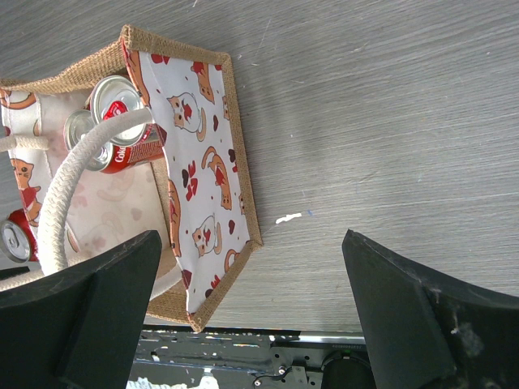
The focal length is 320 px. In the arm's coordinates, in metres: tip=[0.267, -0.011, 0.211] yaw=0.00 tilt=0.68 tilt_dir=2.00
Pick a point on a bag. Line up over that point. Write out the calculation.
Bag: pixel (184, 83)
Where the gripper would land: (315, 166)
Error right in the image ≈ -0.093 m
Error up in the image ≈ 0.079 m
Image right, in the arm's axes = (cos(yaw), sin(yaw)) = (cos(0.00), sin(0.00)) = (1.000, 0.000)
Image up, in the arm's axes = (-sin(yaw), cos(yaw)) = (0.000, 1.000)
Move = error right × image right + error up × image up = -0.093 × (1.000, 0.000) + 0.079 × (0.000, 1.000) = (-0.093, 0.079) m
Target = tip + move = (0.267, -0.011) + (-0.093, 0.079) = (0.174, 0.068) m
Distance to move = √((-0.093)² + 0.079²) = 0.122 m
Lined up before the move (within 0.02 m)? 0.122 ≥ 0.02, so no
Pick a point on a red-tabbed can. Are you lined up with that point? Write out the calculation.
Red-tabbed can: pixel (19, 246)
Where the gripper would land: (315, 166)
Error right in the image ≈ -0.313 m
Error up in the image ≈ -0.089 m
Image right, in the arm's axes = (cos(yaw), sin(yaw)) = (cos(0.00), sin(0.00)) = (1.000, 0.000)
Image up, in the arm's axes = (-sin(yaw), cos(yaw)) = (0.000, 1.000)
Move = error right × image right + error up × image up = -0.313 × (1.000, 0.000) + (-0.089) × (0.000, 1.000) = (-0.313, -0.089) m
Target = tip + move = (0.267, -0.011) + (-0.313, -0.089) = (-0.046, -0.100) m
Distance to move = √((-0.313)² + (-0.089)²) = 0.325 m
Lined up (within 0.02 m)? 0.325 ≥ 0.02, so no
